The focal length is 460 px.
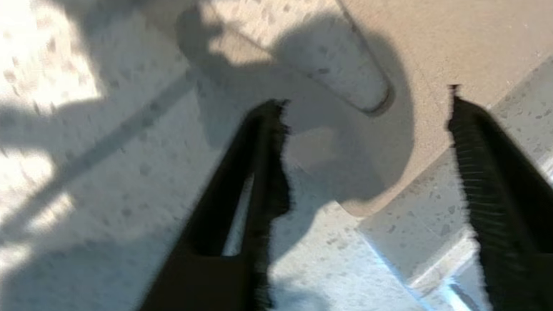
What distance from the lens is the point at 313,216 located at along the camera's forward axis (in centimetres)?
22.5

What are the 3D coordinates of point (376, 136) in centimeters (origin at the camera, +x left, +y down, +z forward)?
(-4.7, -0.9, 21.2)

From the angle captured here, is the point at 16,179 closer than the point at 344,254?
Yes

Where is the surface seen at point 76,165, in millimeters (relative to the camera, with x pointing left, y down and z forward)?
(67, 3, 164)

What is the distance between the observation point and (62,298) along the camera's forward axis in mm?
185

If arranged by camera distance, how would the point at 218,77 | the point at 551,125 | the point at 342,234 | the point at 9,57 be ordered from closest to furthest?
1. the point at 9,57
2. the point at 218,77
3. the point at 551,125
4. the point at 342,234

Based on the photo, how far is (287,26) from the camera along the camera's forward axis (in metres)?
0.17

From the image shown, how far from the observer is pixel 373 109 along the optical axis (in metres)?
0.20

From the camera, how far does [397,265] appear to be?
215 millimetres

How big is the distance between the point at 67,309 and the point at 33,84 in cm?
9.1

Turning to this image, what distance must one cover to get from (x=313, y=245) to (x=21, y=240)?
128 mm

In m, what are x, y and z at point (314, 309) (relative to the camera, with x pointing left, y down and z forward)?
(-0.022, 0.089, 0.271)

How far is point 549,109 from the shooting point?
209 mm

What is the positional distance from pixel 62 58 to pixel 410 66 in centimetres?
13.4

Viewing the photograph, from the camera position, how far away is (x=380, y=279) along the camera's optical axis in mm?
277

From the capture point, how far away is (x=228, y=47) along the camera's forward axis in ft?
0.53

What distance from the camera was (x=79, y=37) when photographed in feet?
0.47

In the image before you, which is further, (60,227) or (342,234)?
(342,234)

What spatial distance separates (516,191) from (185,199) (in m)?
0.13

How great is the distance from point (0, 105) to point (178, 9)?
5.9cm

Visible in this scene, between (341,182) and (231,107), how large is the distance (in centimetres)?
7.1

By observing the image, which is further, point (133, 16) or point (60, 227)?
point (60, 227)

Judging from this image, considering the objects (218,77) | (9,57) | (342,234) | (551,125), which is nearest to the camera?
(9,57)
